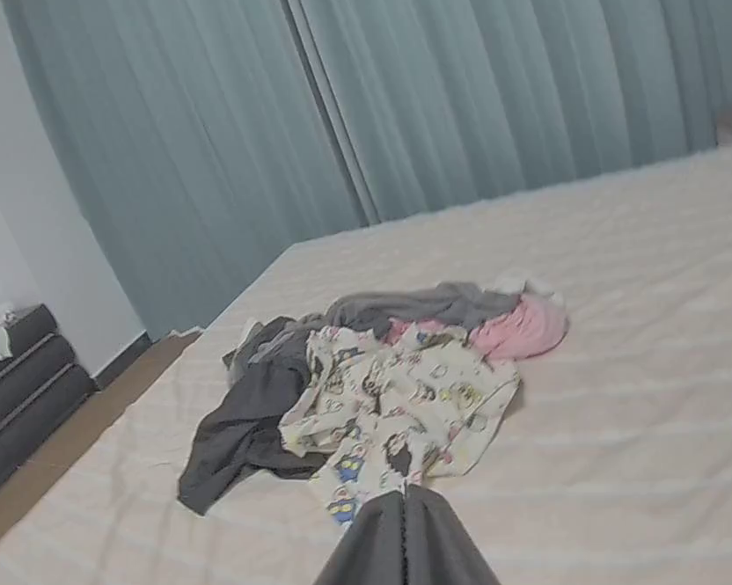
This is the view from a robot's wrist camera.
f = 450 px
**Question:** How much distance separates the camera from pixel (77, 72)? (in m)
**Answer:** 1.87 metres

**Question:** How much distance separates the camera from pixel (538, 22)? (in m)
**Answer:** 1.28 metres

**Question:** How much distance separates the camera from pixel (0, 108)? (in m)
**Answer:** 1.84 metres

